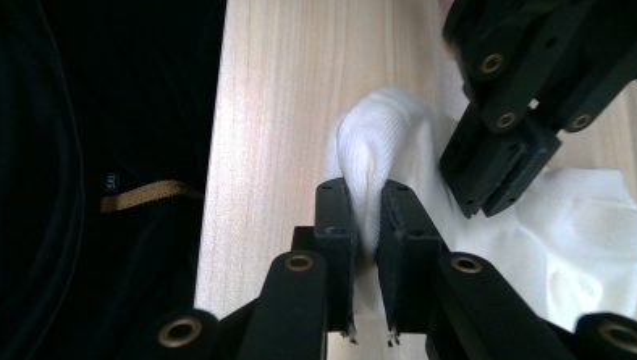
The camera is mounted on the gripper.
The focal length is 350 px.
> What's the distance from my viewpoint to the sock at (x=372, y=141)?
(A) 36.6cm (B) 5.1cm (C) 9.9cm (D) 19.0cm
(C)
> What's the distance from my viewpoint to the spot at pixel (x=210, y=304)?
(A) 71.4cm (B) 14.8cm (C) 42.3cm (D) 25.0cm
(B)
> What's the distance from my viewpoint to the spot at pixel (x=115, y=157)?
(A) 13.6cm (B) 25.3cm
(B)
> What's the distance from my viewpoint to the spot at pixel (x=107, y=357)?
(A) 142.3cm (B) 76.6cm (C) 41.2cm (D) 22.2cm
(D)
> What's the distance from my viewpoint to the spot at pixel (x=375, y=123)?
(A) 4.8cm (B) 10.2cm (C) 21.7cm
(B)
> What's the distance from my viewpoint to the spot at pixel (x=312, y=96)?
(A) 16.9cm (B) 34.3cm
(A)
